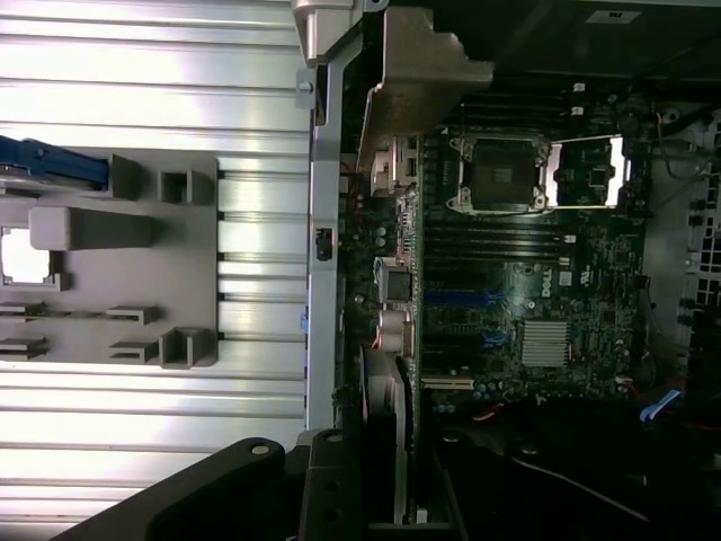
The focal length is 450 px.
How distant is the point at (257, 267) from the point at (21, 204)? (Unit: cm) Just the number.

23.2

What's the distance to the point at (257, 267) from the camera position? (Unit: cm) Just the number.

43.7

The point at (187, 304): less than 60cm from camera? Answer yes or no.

Yes.

